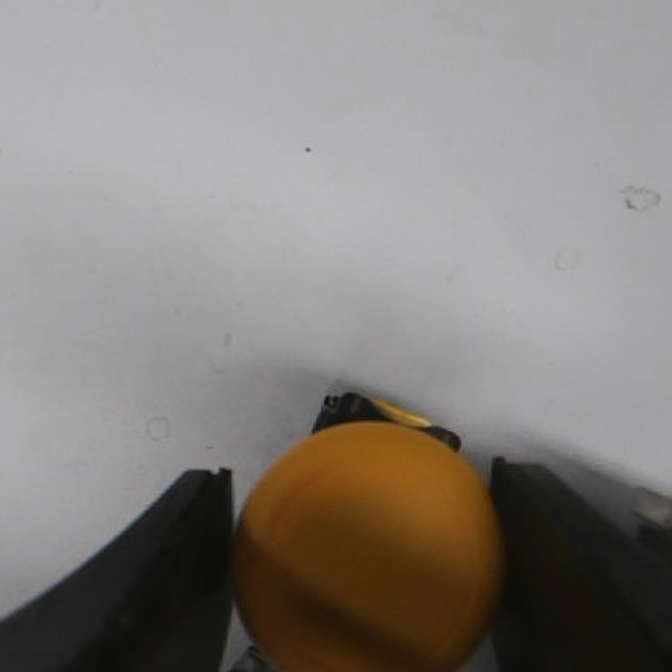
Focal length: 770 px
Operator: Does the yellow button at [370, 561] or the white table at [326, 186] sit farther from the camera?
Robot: the white table
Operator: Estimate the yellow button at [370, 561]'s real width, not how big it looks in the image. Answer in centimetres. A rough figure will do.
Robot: around 4 cm
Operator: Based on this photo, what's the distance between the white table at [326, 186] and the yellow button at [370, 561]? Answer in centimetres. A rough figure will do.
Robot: around 10 cm
